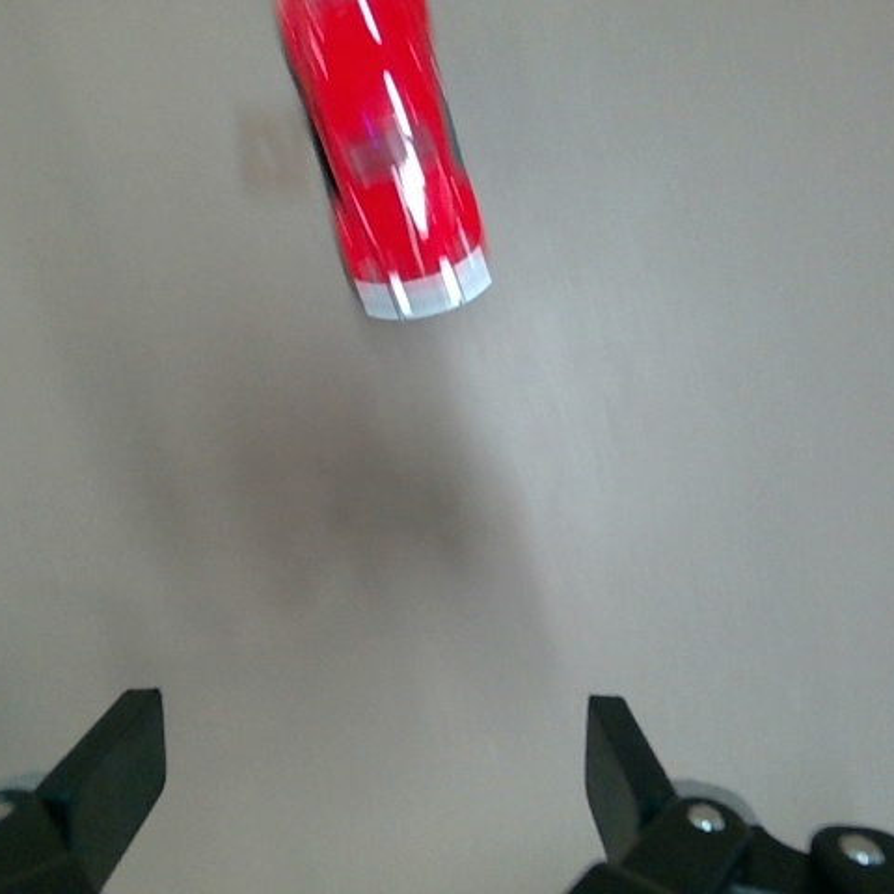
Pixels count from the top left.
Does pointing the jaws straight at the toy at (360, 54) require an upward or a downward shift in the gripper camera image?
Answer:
Up.
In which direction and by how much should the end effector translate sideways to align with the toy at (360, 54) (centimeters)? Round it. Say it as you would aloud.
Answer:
One centimetre to the left.
